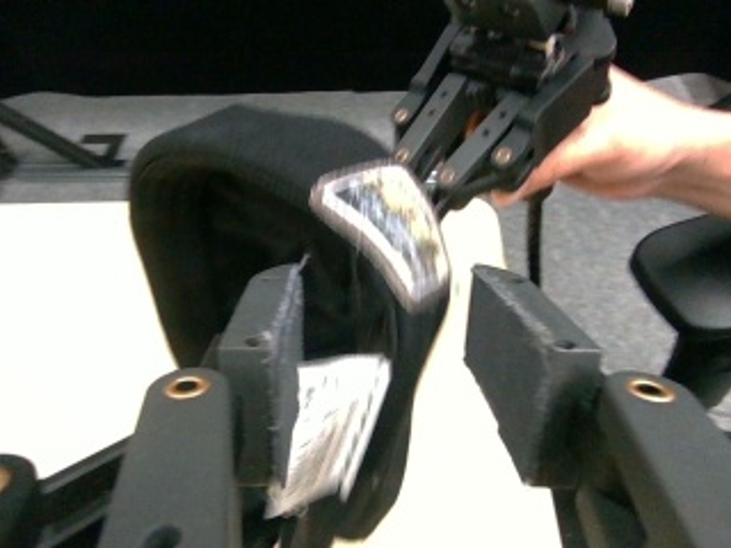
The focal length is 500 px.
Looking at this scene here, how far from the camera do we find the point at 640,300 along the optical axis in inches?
45.13

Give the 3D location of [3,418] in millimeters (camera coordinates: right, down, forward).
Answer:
(-237, 95, 311)

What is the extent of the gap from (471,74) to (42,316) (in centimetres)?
34.1

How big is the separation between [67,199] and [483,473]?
54.97 inches

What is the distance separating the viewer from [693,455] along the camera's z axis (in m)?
0.058

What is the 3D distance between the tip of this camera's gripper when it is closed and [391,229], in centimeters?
3.0

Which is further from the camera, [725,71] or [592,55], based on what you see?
[725,71]

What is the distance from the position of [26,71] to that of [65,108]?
254 millimetres

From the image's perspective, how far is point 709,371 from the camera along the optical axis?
1.545 ft

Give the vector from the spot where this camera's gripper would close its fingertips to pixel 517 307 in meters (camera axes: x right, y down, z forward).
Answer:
(0.022, -0.002, -0.028)

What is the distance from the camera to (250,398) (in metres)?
0.072

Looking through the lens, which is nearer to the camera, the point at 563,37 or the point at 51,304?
the point at 563,37

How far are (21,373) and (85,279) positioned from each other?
0.082 meters

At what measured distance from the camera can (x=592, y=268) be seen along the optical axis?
119.7cm

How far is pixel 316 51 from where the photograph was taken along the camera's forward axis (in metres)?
1.296

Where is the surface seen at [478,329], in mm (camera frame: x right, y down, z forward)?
(22, 11, 100)

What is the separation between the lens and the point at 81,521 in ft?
0.197

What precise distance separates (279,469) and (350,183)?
8.2 cm

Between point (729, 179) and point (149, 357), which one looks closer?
point (729, 179)

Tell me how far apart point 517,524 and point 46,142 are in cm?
144.9

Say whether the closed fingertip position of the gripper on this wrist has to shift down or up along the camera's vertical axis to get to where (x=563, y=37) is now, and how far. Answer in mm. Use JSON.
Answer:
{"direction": "up", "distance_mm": 105}

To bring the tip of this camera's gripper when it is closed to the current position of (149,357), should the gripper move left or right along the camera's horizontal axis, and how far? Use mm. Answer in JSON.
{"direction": "left", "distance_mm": 154}

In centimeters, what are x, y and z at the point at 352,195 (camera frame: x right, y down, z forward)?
(-0.4, -2.1, 13.4)

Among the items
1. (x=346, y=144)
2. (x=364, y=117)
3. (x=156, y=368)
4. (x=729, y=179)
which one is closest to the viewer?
(x=346, y=144)

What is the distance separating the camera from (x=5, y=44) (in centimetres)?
123.7

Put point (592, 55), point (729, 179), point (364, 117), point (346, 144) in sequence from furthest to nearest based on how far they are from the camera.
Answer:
point (364, 117)
point (729, 179)
point (592, 55)
point (346, 144)

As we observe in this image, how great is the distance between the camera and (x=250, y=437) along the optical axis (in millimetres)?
74
